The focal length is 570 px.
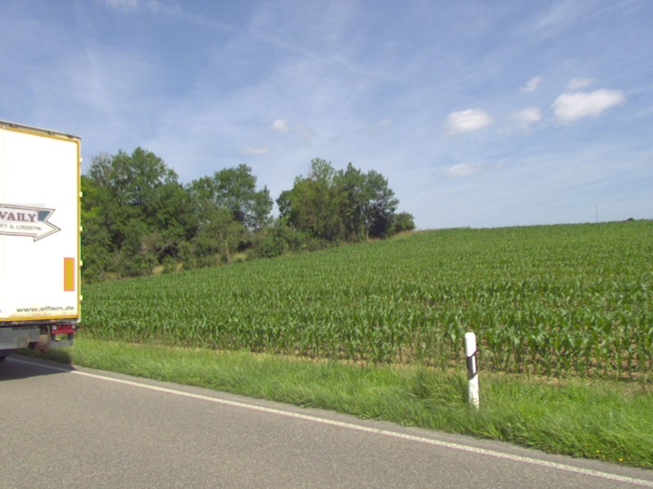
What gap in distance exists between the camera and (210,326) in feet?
50.3

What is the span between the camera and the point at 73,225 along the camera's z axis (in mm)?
7945

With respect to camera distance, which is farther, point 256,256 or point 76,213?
point 256,256

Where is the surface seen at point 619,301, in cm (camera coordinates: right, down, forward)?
(737, 140, 1455)

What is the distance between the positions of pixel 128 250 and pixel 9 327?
2017 mm

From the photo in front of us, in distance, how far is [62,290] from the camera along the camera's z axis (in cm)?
772

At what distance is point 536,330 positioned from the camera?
471 inches

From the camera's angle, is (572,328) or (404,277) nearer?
(572,328)

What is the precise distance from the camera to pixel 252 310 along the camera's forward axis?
20.3 m

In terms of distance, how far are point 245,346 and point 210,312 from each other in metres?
8.59

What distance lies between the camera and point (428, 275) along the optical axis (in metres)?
28.9

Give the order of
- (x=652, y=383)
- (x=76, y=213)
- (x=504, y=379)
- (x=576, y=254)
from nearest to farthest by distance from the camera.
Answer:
(x=76, y=213), (x=652, y=383), (x=504, y=379), (x=576, y=254)

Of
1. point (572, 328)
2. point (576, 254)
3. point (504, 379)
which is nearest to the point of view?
point (504, 379)

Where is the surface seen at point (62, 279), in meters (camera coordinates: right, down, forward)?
(-3.70, 0.47, 7.76)

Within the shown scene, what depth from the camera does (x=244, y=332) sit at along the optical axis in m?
14.6

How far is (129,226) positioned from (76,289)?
1.29 m

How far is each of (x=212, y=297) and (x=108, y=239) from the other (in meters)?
19.6

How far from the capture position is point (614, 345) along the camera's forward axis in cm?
948

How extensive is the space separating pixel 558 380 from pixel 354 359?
13.1 feet

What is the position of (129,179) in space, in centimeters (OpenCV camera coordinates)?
(-307, -98, 873)

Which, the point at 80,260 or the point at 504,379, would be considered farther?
the point at 504,379

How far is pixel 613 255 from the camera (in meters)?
29.6

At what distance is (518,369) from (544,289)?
919 centimetres
